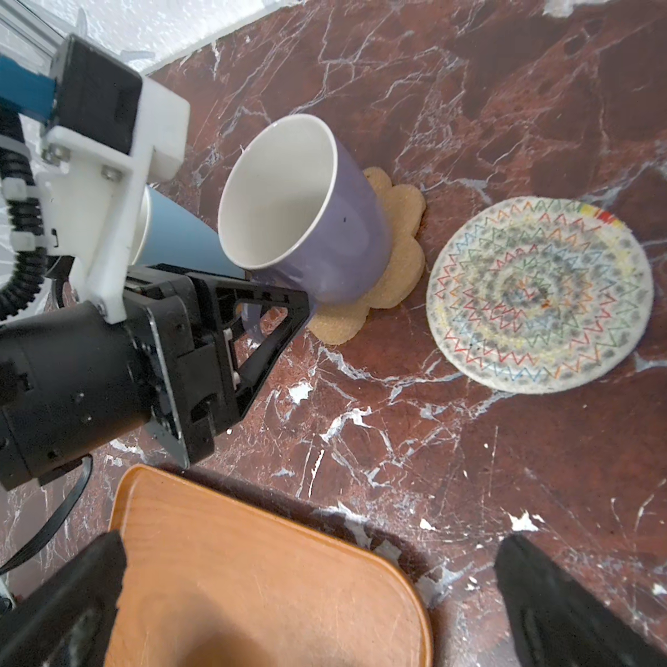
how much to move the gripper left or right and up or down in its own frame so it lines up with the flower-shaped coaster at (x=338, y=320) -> right 3cm and down 3cm
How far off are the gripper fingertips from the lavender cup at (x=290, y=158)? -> ~22cm
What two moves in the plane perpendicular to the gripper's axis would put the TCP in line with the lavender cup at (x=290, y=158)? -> left 1cm and up 7cm
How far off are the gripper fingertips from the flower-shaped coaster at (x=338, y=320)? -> ~19cm
